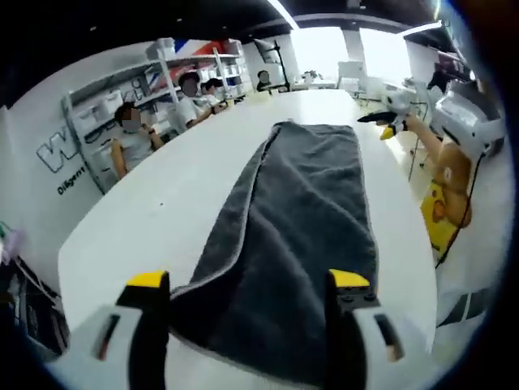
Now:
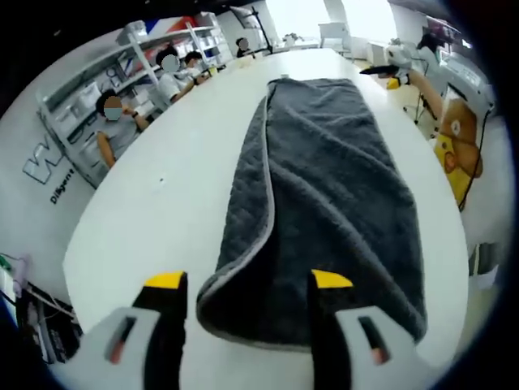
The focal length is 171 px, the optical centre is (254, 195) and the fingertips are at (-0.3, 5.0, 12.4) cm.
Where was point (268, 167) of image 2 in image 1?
[247, 211]
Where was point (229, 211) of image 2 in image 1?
[207, 244]
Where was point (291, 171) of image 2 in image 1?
[266, 218]
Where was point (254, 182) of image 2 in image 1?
[232, 222]
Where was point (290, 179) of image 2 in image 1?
[263, 225]
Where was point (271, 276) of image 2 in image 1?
[228, 303]
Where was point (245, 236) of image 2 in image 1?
[213, 266]
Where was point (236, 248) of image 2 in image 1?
[204, 274]
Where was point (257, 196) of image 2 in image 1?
[232, 235]
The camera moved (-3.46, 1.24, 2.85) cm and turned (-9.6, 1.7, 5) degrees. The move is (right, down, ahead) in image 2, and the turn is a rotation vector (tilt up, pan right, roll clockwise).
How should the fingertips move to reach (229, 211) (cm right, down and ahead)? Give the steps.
In image 1: (207, 244)
Lens distortion: too large to triangulate
Estimated depth ≈ 25.3 cm
Right of the camera = (x - centre x) × depth / focal length = (229 - 254) × 25.3 / 171 = -3.7 cm
Down from the camera = (y - centre y) × depth / focal length = (211 - 195) × 25.3 / 171 = 2.4 cm
From the fingertips = (right, down, depth) - fingertips = (-3.7, 2.4, 25.3) - (-0.3, 5.0, 12.4) = (-3.4, -2.6, 12.9) cm
Between the fingers? no
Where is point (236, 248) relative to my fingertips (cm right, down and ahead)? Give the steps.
In image 1: (204, 274)
Lens distortion: too large to triangulate
Estimated depth ≈ 20.8 cm
Right of the camera ≈ -2.3 cm
Down from the camera ≈ 6.6 cm
From the fingertips = (right, down, depth) - fingertips = (-2.3, 6.6, 20.8) - (-0.3, 5.0, 12.4) = (-2.0, 1.6, 8.4) cm
Between the fingers? no
